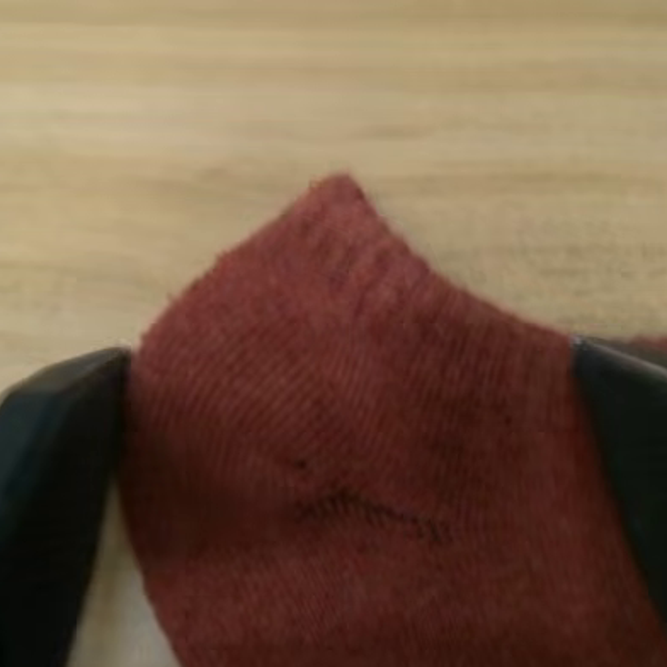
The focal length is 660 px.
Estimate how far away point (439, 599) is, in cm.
8.4
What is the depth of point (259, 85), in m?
0.131
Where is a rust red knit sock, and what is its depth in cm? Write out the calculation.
Location: (371, 513)
Endpoints: (144, 571), (584, 415)
Span in pixels = sqrt((584 - 144)^2 + (571 - 415)^2) = 467 px
Real span ≈ 6.3 cm
Depth = focal length * real span / span in pixels = 660 * 6.3 / 467 = 8.9 cm
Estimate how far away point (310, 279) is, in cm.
10.4
